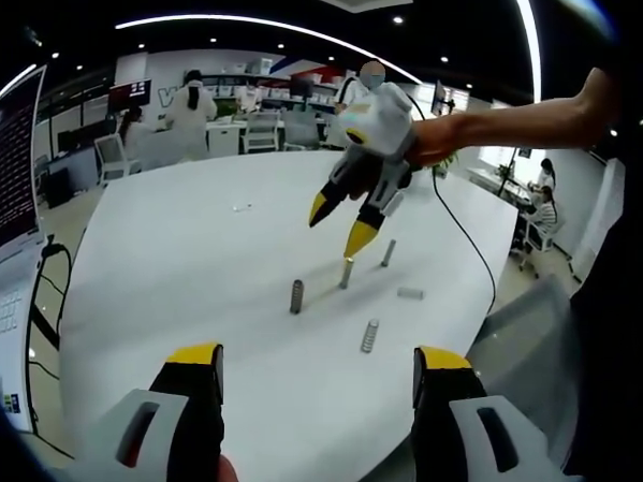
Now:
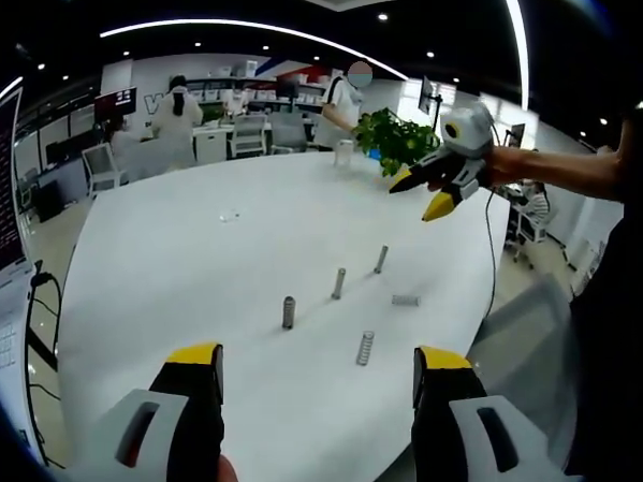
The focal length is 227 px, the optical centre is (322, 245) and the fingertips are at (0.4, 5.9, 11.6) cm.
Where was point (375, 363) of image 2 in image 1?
[379, 350]
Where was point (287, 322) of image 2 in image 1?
[294, 306]
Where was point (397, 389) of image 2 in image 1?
[398, 386]
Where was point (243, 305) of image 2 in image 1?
[251, 290]
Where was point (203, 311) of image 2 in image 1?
[211, 296]
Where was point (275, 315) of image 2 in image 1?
[283, 299]
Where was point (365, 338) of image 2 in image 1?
[370, 326]
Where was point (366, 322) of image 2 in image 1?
[372, 311]
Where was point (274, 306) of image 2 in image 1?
[283, 291]
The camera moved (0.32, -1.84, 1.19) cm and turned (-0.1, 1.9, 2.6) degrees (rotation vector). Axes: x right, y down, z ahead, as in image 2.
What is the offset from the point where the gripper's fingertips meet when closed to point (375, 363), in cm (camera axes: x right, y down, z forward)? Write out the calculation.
Same point in image 1: (379, 350)
Lens distortion: too large to triangulate
Depth ~ 26.9 cm
Right of the camera ~ 7.1 cm
Down from the camera ~ 15.8 cm
From the fingertips = (right, down, depth) - fingertips = (7.1, 15.8, 26.9) - (0.4, 5.9, 11.6) = (6.7, 9.9, 15.3) cm
Between the fingers? no
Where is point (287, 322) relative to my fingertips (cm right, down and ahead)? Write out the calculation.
Same point in image 1: (294, 306)
Lens distortion: too large to triangulate
Depth ~ 29.5 cm
Right of the camera ~ -4.8 cm
Down from the camera ~ 10.5 cm
From the fingertips = (right, down, depth) - fingertips = (-4.8, 10.5, 29.5) - (0.4, 5.9, 11.6) = (-5.2, 4.6, 17.9) cm
Between the fingers? no
